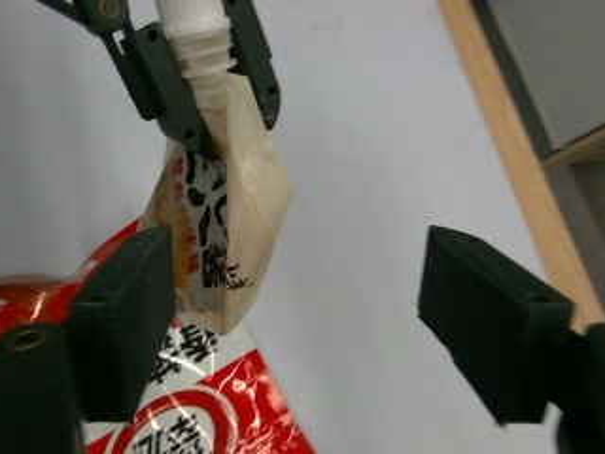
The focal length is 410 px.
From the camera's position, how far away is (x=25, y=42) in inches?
11.78

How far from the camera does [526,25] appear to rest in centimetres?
144.8

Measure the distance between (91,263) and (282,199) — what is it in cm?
19.5

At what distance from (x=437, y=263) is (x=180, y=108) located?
78 millimetres

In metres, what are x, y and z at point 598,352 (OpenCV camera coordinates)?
(0.044, 0.019, 0.065)

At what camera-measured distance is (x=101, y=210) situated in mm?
281

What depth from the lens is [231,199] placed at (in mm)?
106

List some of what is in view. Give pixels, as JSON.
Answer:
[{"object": "spouted pouch", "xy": [227, 227]}]

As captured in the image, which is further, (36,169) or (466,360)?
(36,169)

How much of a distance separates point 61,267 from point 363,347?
230 mm

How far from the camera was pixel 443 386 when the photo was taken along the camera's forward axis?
1.127 ft

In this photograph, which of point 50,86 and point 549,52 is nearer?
point 50,86

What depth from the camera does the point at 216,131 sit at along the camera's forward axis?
115mm

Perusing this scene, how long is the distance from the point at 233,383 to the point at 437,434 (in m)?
0.17

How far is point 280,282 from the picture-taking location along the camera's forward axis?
318 millimetres

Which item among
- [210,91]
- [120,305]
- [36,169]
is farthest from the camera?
[36,169]

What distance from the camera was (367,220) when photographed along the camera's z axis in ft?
1.21

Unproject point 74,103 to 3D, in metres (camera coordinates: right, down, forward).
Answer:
(-0.175, -0.095, 0.299)
